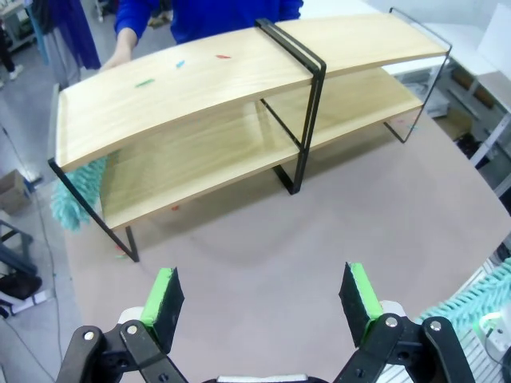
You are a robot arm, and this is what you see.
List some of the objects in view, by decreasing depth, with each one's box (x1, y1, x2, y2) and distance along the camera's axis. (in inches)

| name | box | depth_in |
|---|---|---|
| cardboard box | [434, 108, 473, 140] | 76.6 |
| cardboard box | [0, 170, 31, 215] | 56.6 |
| teal fluffy duster | [419, 259, 511, 334] | 13.1 |

